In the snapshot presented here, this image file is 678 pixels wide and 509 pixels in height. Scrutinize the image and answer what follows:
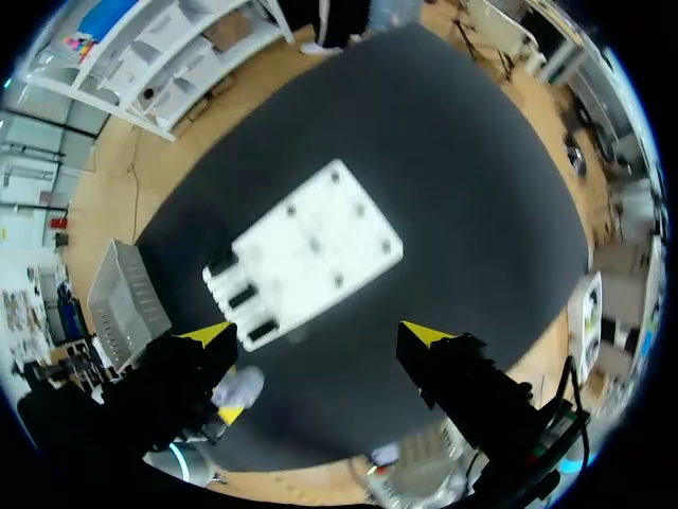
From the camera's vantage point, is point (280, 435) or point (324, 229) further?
point (280, 435)

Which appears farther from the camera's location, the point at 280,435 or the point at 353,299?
the point at 280,435

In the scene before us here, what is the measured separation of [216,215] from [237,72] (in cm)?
155.4

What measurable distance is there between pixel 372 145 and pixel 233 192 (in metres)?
0.24

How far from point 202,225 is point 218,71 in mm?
1408

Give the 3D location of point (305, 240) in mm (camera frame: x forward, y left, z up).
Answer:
(322, 29, 11)

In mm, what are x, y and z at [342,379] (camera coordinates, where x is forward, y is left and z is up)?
(320, -28, -214)

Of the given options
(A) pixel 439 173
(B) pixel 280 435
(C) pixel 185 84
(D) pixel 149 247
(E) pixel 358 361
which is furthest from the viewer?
(C) pixel 185 84

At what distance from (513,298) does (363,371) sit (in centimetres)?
28.0

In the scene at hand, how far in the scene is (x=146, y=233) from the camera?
0.40m

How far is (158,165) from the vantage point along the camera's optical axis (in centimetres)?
131.3

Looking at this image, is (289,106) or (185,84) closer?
(289,106)

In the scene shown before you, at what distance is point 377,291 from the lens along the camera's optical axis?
0.31m

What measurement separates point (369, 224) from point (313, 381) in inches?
10.62

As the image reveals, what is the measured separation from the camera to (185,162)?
1.26 meters

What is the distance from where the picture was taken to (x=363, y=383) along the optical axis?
1.030 ft

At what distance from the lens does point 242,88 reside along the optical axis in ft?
3.86

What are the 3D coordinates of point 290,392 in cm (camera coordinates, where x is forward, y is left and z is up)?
(33.4, 6.2, -25.8)

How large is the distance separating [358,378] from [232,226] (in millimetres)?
324

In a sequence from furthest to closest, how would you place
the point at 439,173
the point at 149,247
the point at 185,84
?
the point at 185,84, the point at 149,247, the point at 439,173

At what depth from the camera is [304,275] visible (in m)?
0.32

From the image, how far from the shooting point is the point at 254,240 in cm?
33.6

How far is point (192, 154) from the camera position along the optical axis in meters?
1.25
